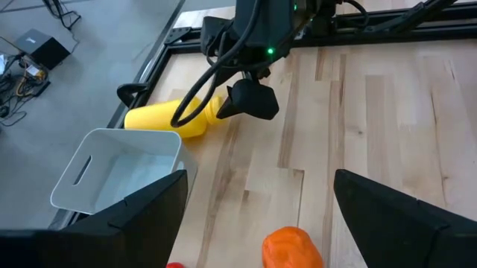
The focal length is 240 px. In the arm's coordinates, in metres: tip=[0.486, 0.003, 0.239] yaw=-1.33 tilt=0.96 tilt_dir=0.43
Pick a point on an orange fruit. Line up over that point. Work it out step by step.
Orange fruit: pixel (293, 249)
Spot straight below the gripper: (294, 246)
Offset right in the image ≈ -0.001 m
Offset up in the image ≈ -0.003 m
Image right, in the arm's axes = (cos(yaw), sin(yaw)) = (cos(-1.33), sin(-1.33)) = (0.238, -0.971)
Image up, in the arm's axes = (-sin(yaw), cos(yaw)) = (0.971, 0.238)
Move = offset right × image right + offset up × image up = -0.001 × (0.238, -0.971) + (-0.003) × (0.971, 0.238) = (-0.003, 0.000) m
Goal = tip + move = (0.486, 0.003) + (-0.003, 0.000) = (0.483, 0.003) m
Distance to move = √((-0.003)² + 0.000²) = 0.003 m
Lined up already (within 0.02 m)? 0.003 < 0.02, so yes
